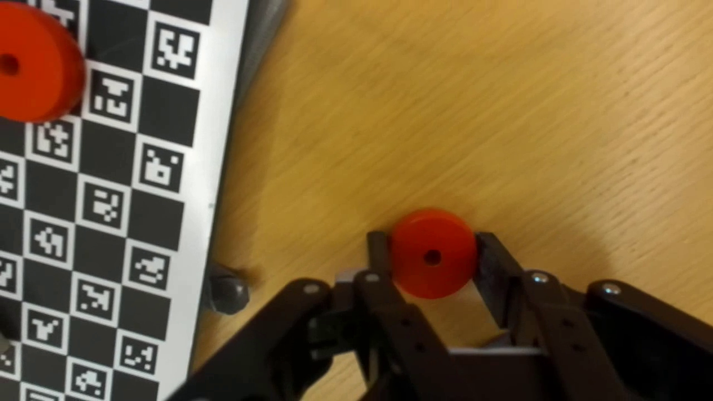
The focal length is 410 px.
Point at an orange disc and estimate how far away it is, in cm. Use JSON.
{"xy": [434, 254], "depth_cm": 16.4}
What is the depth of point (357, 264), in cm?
17.5
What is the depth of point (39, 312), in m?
0.164
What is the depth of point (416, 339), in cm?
9.1
